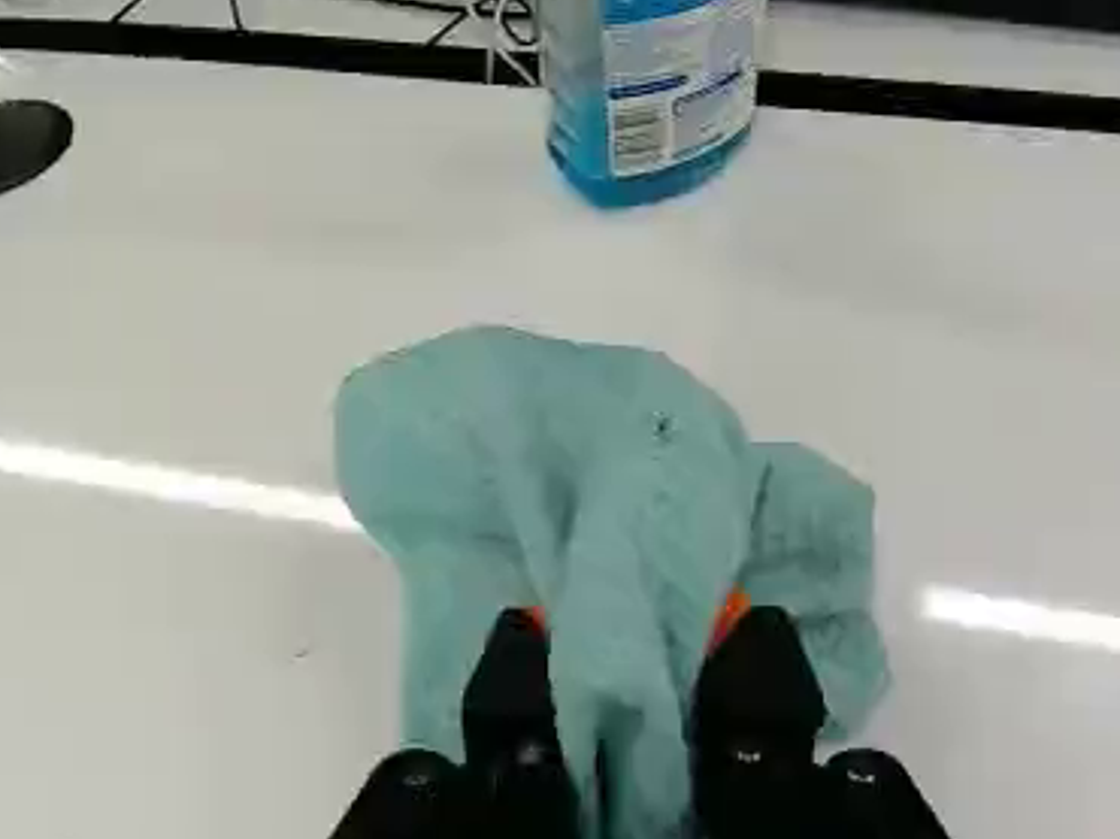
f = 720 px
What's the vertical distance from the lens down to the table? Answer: 26.0 cm
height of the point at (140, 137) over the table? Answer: 0.0 cm
